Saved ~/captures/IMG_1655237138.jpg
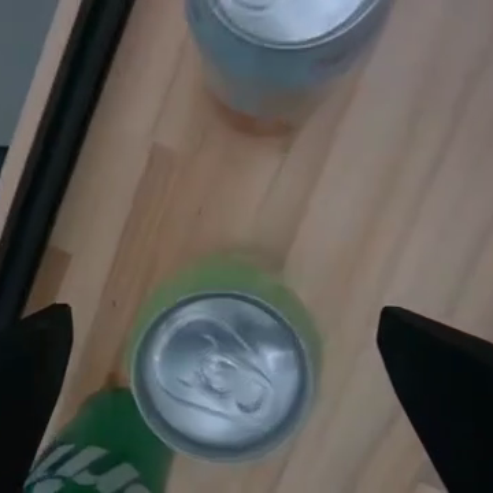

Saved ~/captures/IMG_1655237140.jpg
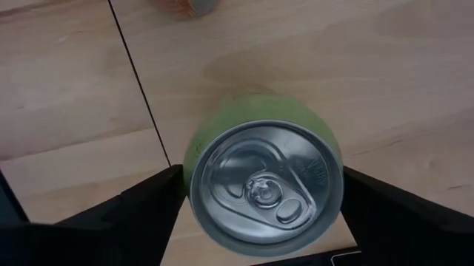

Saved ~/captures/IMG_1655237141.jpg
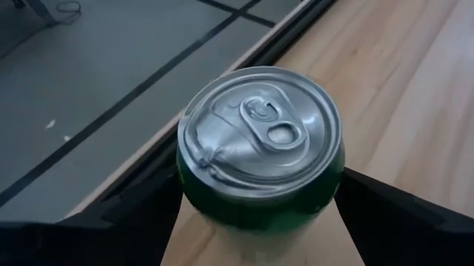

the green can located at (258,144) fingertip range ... 3.9 centimeters.
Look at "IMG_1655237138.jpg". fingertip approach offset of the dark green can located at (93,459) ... 4.1 centimeters.
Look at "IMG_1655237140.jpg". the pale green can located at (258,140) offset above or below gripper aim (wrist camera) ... 2.4 centimeters up.
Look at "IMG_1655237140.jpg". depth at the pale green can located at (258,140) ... 8.5 centimeters.
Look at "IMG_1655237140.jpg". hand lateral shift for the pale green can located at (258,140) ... 0.3 centimeters to the left.
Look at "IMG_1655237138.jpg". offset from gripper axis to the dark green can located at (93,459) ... 4.9 centimeters to the left / 8.3 centimeters down.
